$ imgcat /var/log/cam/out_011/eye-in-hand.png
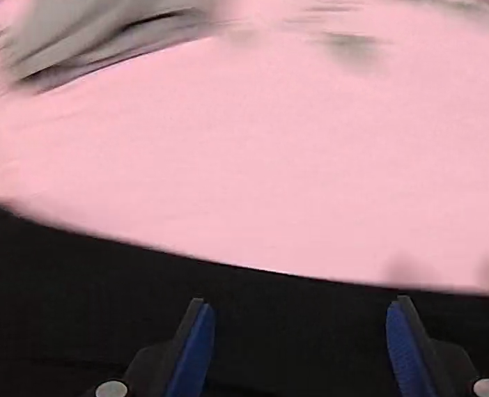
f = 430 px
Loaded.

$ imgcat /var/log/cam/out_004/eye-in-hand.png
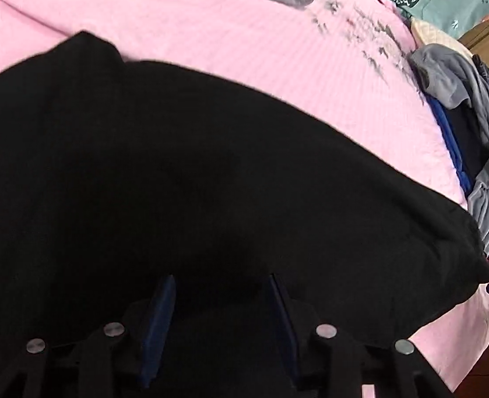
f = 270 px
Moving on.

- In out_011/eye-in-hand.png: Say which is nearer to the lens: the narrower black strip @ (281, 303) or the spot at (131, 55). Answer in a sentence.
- That would be the narrower black strip @ (281, 303).
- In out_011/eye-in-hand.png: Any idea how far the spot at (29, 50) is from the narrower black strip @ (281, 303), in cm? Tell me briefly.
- approx 37.1 centimeters
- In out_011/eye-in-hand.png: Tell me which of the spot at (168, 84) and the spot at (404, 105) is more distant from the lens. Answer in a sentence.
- The farther one is the spot at (168, 84).
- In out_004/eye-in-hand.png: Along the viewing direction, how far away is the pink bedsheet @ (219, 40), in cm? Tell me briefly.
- 20.6 centimeters, roughly.
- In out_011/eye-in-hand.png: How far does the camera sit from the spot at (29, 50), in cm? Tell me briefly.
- 40.0 centimeters, roughly.
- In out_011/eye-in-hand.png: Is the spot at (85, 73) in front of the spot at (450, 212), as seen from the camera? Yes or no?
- no
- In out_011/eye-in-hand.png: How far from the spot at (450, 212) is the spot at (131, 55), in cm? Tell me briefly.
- roughly 33.7 centimeters
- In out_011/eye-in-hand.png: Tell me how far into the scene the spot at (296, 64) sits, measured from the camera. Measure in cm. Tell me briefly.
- Estimated at 33.6 centimeters.
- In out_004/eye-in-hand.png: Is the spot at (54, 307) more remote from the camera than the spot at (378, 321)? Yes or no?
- no
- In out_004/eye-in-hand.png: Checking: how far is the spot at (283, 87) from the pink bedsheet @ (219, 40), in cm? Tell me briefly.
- Close to 6.9 centimeters.
